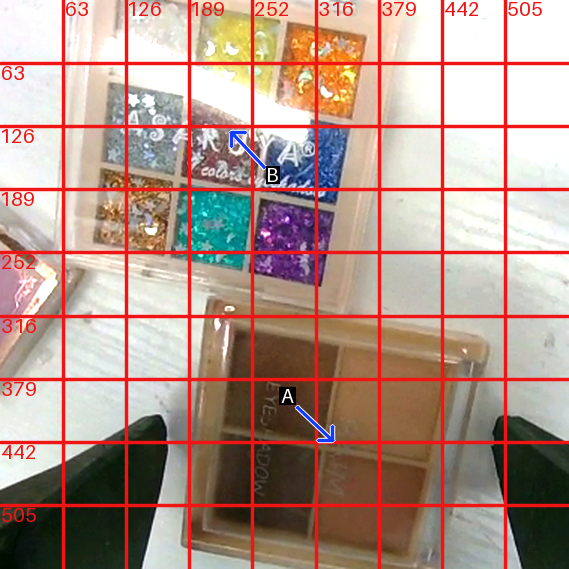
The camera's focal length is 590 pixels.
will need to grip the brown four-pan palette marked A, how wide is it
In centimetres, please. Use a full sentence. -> A gripper closing on the brown four-pan palette marked A needs an opening of about 6.8 cm.
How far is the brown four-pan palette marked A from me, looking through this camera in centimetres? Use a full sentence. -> The picture puts the brown four-pan palette marked A at a depth of 14.9 cm.
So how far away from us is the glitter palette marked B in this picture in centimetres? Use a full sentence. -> The glitter palette marked B sits 13.3 cm from the camera.
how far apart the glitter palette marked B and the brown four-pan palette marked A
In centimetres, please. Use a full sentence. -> The glitter palette marked B and the brown four-pan palette marked A sit about 7.7 cm from each other.
